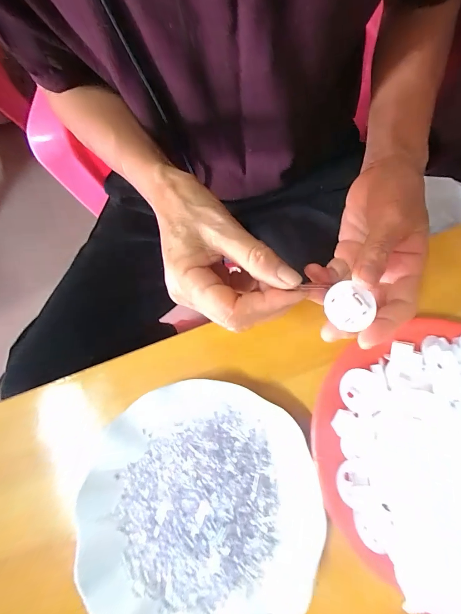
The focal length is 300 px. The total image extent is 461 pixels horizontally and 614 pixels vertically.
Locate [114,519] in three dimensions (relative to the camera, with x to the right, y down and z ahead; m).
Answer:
(-0.088, 0.163, 0.261)

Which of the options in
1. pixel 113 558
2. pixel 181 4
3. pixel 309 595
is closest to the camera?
pixel 181 4

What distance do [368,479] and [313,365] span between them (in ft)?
0.308

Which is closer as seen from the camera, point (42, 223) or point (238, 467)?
point (238, 467)

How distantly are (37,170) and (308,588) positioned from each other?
1.394 meters

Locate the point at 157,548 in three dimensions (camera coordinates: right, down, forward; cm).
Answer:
(-5.2, 17.9, 25.0)

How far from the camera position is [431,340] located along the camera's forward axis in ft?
0.789

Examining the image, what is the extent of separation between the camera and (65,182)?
41.5 cm

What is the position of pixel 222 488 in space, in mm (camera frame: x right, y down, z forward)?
(-4, 136, 247)

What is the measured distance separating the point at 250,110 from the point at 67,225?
119.3 centimetres

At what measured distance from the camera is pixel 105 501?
0.862 ft

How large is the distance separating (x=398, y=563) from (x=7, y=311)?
1048 mm

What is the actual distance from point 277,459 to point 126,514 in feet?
0.411

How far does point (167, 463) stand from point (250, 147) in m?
0.297

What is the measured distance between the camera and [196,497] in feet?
0.815

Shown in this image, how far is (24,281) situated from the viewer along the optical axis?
100.6 cm

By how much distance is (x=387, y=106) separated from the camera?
0.809 feet

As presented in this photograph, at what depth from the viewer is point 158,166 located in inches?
8.67

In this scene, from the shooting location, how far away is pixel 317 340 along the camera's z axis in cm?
28.6

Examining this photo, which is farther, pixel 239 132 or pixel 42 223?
pixel 42 223

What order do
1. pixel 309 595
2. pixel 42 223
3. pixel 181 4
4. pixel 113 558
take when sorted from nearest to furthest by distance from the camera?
pixel 181 4, pixel 309 595, pixel 113 558, pixel 42 223

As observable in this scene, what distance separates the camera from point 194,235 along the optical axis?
0.632 ft

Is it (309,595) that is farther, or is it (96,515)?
(96,515)
